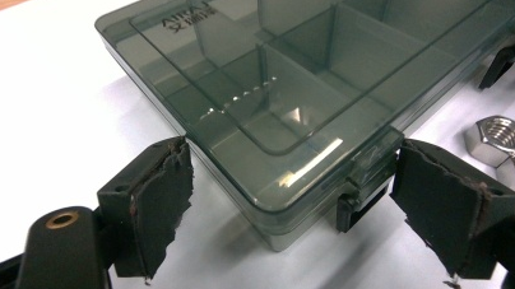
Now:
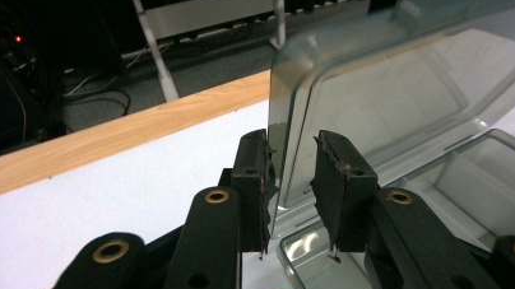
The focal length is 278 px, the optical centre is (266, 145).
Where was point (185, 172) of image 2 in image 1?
[26, 36]
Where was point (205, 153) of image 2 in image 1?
[54, 16]
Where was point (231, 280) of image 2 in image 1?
on the gripper
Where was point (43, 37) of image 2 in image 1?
out of view
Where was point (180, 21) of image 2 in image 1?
out of view
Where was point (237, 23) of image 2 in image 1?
out of view
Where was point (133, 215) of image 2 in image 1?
out of view
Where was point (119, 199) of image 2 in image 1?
out of view
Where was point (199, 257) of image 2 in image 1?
on the gripper
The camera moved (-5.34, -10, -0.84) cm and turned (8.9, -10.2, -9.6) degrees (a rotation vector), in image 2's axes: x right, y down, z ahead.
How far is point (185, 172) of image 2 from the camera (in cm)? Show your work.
Match in image 1: (26, 36)
Lens distortion: small
Corrected for the turn = (26, 36) rotated by (-8.9, 10.2, 9.6) degrees = (125, 64)
Disparity in y = 64 − 172 = -108 px
Pixels from centre = 64 − 145 = -81 px
Depth = (focal length × move down − pixels from centre × move ahead) ÷ disparity = (278 × (-10) − (-81) × (-0.84)) ÷ (-108) = (-2780 − 68.04) ÷ (-108) = -2848.04 ÷ (-108) = 26.4 cm
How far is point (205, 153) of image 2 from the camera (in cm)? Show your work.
Match in image 1: (54, 16)
Lens distortion: small
Corrected for the turn = (54, 16) rotated by (-8.9, 10.2, 9.6) degrees = (150, 51)
Disparity in y = 51 − 153 = -102 px
Pixels from centre = 51 − 145 = -94 px
Depth = (focal length × move down − pixels from centre × move ahead) ÷ disparity = (278 × (-10) − (-94) × (-0.84)) ÷ (-102) = (-2780 − 78.96) ÷ (-102) = -2858.96 ÷ (-102) = 28.0 cm
